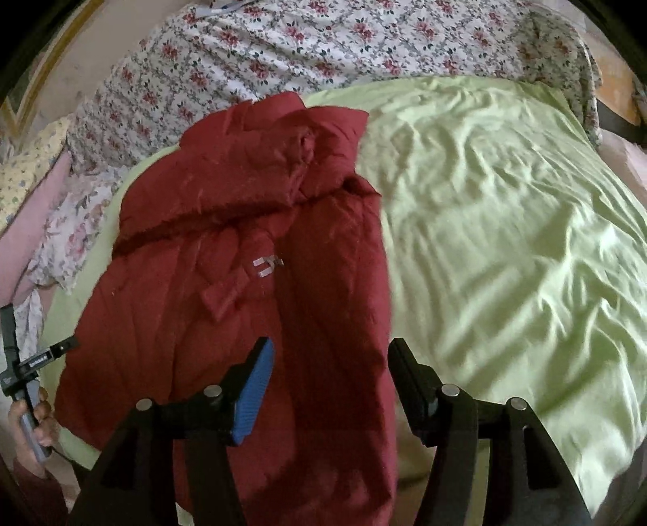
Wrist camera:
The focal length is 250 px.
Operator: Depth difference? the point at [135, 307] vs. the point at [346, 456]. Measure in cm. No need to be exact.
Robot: 15cm
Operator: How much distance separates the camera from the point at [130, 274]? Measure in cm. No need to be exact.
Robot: 29cm
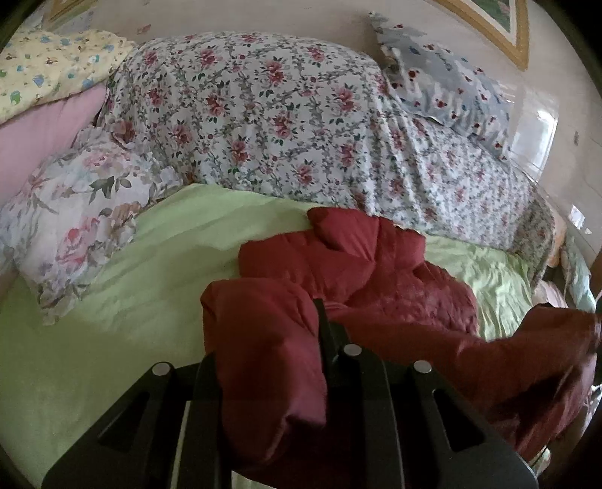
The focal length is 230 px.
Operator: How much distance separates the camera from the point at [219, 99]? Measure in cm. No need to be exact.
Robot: 38cm
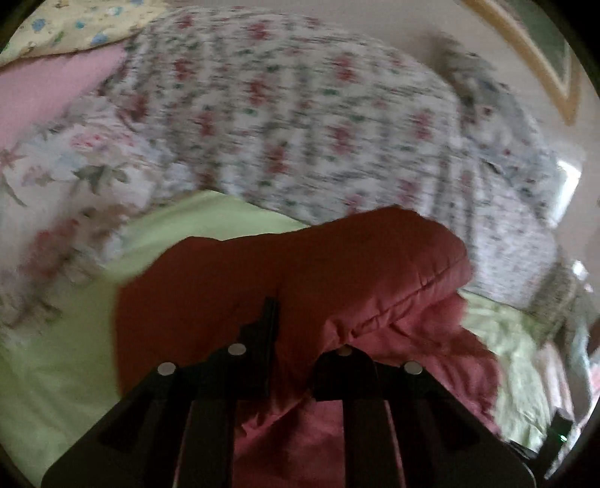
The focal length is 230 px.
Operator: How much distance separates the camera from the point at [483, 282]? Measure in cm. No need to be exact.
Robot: 46cm
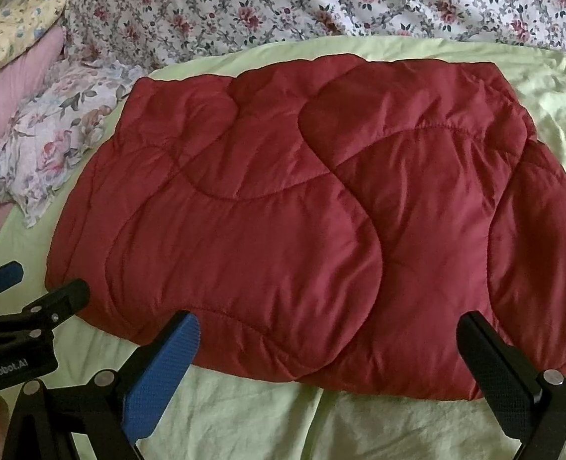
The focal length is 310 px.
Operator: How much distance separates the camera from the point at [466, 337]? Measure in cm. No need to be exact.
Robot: 9cm
